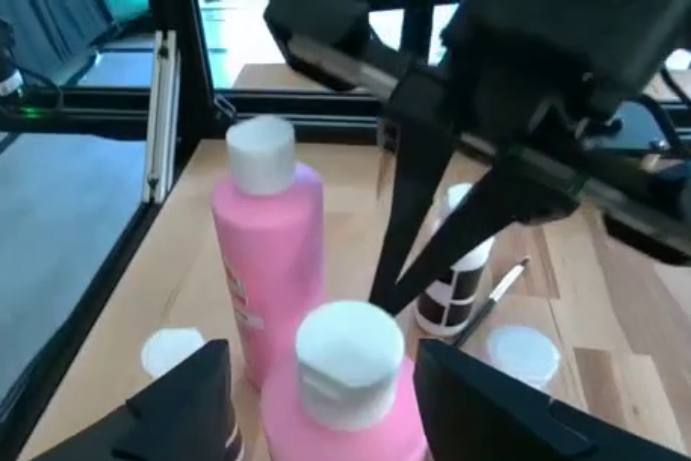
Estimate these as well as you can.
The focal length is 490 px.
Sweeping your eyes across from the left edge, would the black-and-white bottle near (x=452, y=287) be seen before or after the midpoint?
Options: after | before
after
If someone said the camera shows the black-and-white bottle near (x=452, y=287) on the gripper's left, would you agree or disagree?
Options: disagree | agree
disagree
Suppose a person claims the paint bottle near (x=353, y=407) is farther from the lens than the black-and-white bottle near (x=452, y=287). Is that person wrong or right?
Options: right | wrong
wrong
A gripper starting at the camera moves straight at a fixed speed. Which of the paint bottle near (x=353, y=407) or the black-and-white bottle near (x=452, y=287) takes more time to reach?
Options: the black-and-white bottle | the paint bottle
the black-and-white bottle
